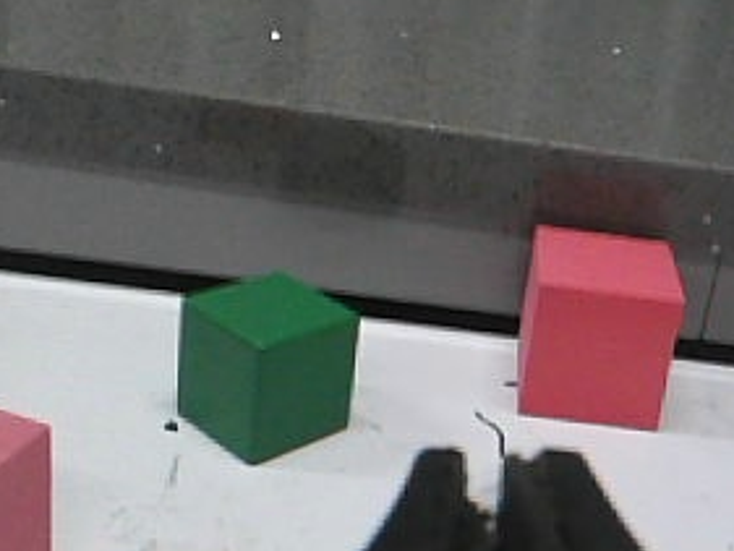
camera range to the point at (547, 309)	50.4 centimeters
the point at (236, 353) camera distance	46.6 centimeters
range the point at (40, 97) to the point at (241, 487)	20.8 centimeters
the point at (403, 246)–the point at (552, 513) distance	47.6 centimeters
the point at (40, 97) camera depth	57.1 centimeters
